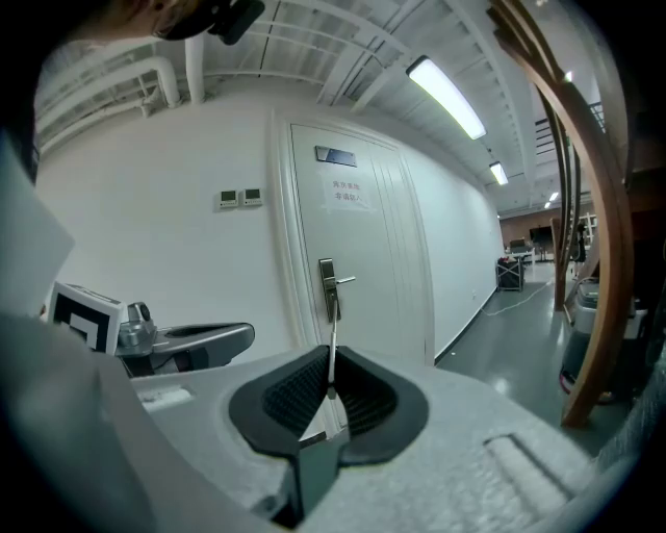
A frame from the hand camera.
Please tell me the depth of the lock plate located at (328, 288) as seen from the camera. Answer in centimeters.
Roughly 78 cm.
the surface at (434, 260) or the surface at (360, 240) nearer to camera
The surface at (360, 240).
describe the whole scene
Wide-angle indoor view with black gripper jaws in the foreground and a closed door with a lever handle behind them. White walls run either side, with white pipes and strip lights overhead. On the right, a curved wooden structure stands on a shiny grey floor that leads back to a cluttered area.
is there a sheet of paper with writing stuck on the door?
Yes, there's a pale sheet with red characters on the door.
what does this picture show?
A fisheye view from a gripper with black jaws, facing a closed pale door in a white wall, with an open indoor space off to the right.
